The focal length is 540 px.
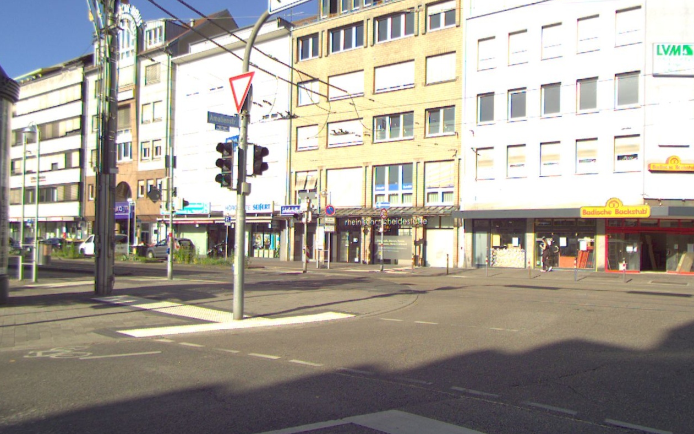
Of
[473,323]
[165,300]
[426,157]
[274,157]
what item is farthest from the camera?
[274,157]

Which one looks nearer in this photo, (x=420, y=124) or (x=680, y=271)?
(x=680, y=271)

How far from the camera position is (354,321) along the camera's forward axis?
917 cm

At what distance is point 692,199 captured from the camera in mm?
26942

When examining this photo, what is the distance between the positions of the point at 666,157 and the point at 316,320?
23975 mm

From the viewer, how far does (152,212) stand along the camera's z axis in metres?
48.0

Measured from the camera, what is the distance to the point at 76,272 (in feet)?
57.3

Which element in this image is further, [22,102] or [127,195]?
[22,102]

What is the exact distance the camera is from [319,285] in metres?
15.0

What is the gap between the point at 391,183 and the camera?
35051mm

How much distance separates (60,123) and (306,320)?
57050mm

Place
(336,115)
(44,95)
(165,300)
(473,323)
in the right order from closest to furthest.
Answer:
(473,323) → (165,300) → (336,115) → (44,95)

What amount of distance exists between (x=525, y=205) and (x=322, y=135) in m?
15.4

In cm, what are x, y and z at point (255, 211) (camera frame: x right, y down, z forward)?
(-668, -40, 3943)

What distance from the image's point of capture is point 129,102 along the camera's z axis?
162 feet

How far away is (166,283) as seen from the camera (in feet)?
45.9

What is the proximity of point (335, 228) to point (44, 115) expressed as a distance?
4013cm

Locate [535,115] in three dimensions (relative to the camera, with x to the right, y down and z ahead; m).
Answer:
(10.23, -5.27, 29.89)

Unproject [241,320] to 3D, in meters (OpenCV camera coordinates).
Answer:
(-1.82, 1.71, 9.23)

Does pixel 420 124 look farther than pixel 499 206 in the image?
Yes

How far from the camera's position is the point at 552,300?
12.5 m

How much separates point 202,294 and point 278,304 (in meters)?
2.19

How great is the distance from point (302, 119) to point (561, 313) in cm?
3077
